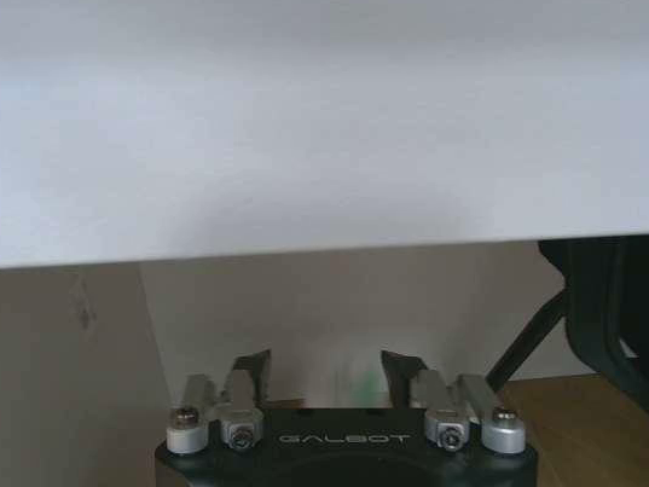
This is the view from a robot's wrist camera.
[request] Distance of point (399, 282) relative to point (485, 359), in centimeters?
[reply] 22.9 cm
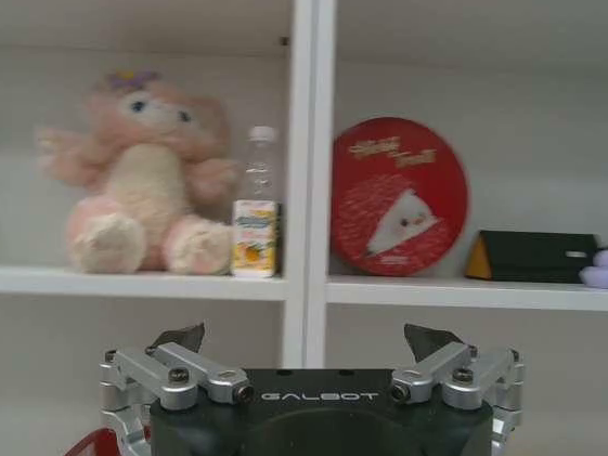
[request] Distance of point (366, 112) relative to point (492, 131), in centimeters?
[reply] 19.4 cm
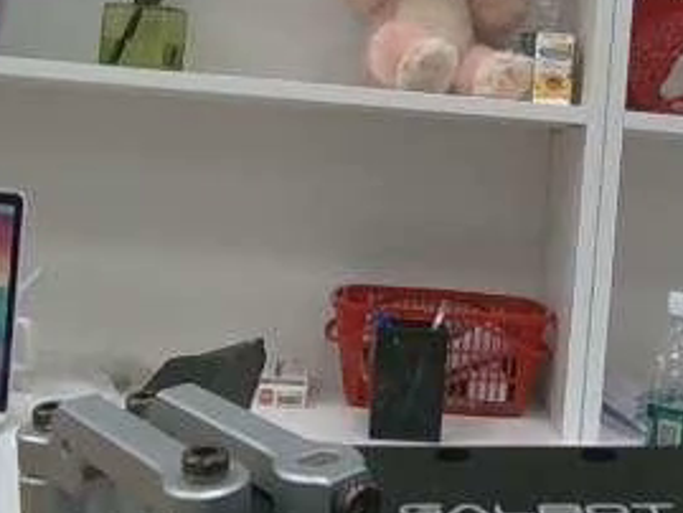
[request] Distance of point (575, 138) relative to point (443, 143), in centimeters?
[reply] 20.7 cm
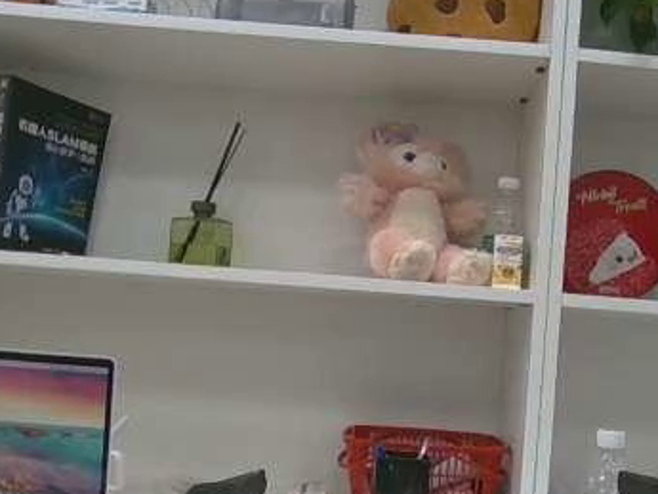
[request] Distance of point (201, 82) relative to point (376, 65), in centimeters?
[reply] 31.9 cm
